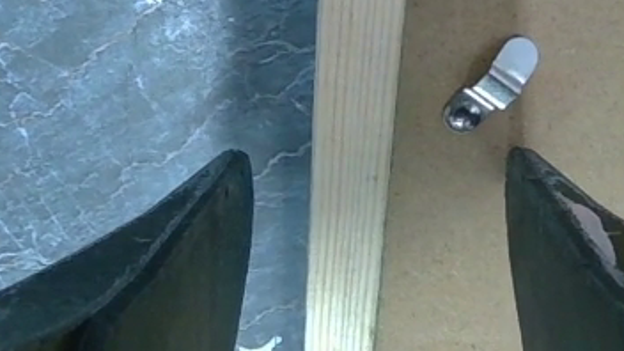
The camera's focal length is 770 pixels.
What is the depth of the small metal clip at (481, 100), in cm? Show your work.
Actual size ≈ 2.4 cm
Endpoints: (452, 129), (535, 47)
Size in the image = √((535 − 452)² + (129 − 47)²) = 117 px
Depth = focal length × actual size / size in the image = 770 × 2.4 / 117 = 15.8 cm
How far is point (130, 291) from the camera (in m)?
0.08
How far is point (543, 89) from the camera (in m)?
0.15
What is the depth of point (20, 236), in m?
0.17
